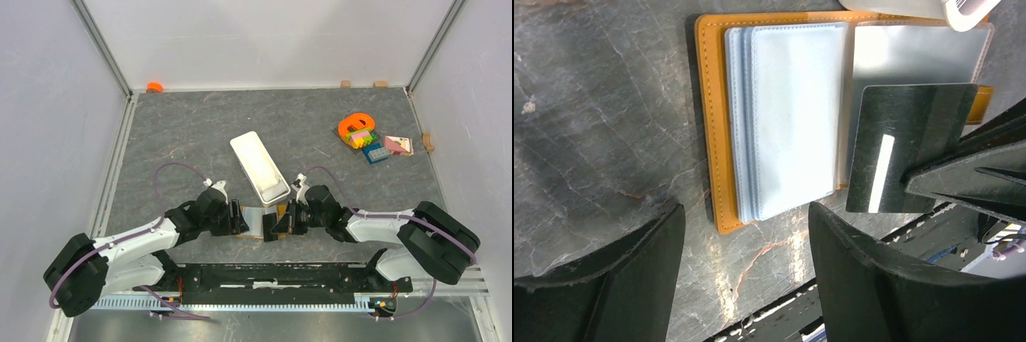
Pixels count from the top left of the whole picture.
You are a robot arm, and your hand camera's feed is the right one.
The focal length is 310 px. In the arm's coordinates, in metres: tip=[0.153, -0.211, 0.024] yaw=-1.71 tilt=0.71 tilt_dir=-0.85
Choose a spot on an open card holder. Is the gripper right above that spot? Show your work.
Open card holder: pixel (795, 121)
Going straight down, the gripper lands at: (737, 204)
Offset right in the image ≈ 0.031 m
Offset up in the image ≈ 0.040 m
Image right, in the arm's axes = (cos(yaw), sin(yaw)) = (cos(-1.71), sin(-1.71)) = (-0.139, -0.990)
Image up, in the arm's axes = (-sin(yaw), cos(yaw)) = (0.990, -0.139)
Move = offset right × image right + offset up × image up = 0.031 × (-0.139, -0.990) + 0.040 × (0.990, -0.139) = (0.035, -0.036) m
New position = tip + move = (0.153, -0.211) + (0.035, -0.036) = (0.188, -0.247) m
Distance to move = √(0.035² + (-0.036)²) = 0.050 m
Lined up (within 0.02 m)? 0.050 ≥ 0.02, so no
